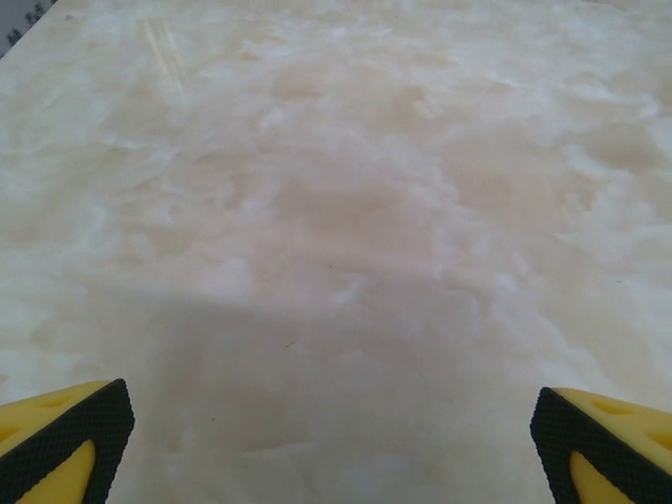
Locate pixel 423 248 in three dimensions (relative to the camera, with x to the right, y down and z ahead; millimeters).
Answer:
(40, -3, 175)

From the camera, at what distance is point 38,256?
0.174 meters

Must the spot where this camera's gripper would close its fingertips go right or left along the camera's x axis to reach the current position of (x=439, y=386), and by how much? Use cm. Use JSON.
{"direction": "right", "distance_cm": 3.8}

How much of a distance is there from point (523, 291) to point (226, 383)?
12.0 cm

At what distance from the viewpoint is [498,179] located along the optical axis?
19.5 centimetres

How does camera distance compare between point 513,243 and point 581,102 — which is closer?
point 513,243

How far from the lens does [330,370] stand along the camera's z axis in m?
0.149

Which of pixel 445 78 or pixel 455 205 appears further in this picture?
pixel 445 78

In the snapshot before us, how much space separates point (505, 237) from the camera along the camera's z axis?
17.8 centimetres

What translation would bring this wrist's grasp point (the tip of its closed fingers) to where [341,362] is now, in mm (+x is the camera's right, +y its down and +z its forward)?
(4, 5, 57)

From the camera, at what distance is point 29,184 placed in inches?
7.64

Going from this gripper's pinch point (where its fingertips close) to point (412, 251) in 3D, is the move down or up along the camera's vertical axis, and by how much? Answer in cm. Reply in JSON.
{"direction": "up", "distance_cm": 3.6}

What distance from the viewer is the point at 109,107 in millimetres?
221

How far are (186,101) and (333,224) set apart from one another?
0.373 feet

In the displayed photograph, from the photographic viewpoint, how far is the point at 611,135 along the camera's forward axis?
0.687 ft

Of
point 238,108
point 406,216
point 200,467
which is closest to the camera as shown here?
point 200,467

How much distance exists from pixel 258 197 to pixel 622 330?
158mm

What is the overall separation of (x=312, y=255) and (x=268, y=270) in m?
0.019

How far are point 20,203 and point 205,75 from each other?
0.116 meters

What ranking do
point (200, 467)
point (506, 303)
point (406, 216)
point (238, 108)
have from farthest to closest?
point (238, 108) → point (406, 216) → point (506, 303) → point (200, 467)

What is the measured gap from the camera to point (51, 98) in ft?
0.738

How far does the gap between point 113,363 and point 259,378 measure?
0.054 meters

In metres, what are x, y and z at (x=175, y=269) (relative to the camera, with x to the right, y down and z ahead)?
(-0.063, 0.006, 0.170)

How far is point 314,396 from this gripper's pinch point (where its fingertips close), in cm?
5.4

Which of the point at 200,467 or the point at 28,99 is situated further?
the point at 28,99

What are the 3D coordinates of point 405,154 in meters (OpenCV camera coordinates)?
(0.038, -0.049, 0.203)

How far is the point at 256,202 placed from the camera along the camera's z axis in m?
0.188
